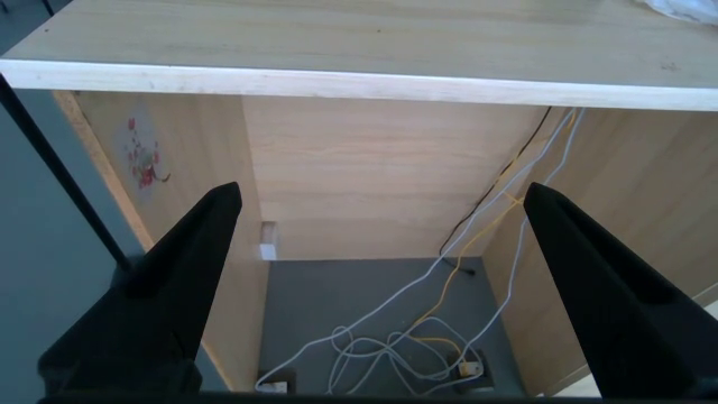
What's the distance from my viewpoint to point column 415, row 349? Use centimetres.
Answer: 108.5
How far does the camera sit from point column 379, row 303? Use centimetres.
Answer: 115.4
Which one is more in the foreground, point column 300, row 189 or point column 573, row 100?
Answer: point column 573, row 100
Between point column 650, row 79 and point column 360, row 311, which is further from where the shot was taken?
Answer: point column 360, row 311
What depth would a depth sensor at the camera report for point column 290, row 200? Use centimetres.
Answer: 100.5
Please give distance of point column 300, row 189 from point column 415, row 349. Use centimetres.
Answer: 56.9
